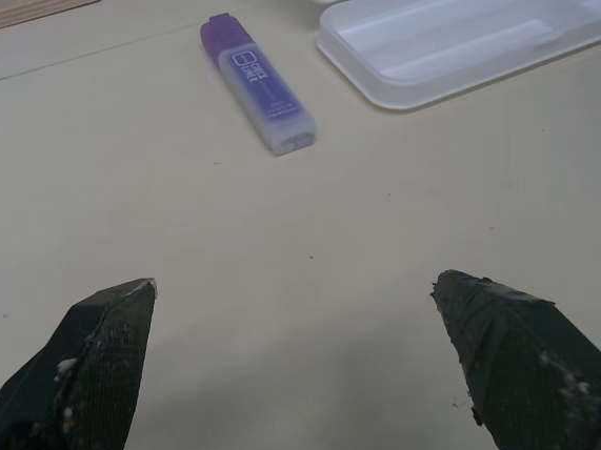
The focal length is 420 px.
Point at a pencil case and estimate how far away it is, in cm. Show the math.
Location: (460, 47)
Opposite edges: (325, 55), (562, 55)
Size in pixels = 562 - 325 = 237 px
Physical size: about 13.2 cm
Distance from the camera = focal length * physical size / size in pixels = 420 * 13.2 / 237 = 23.4 cm
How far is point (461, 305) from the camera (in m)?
0.09
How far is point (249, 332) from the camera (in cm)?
15.2
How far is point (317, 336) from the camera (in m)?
0.15
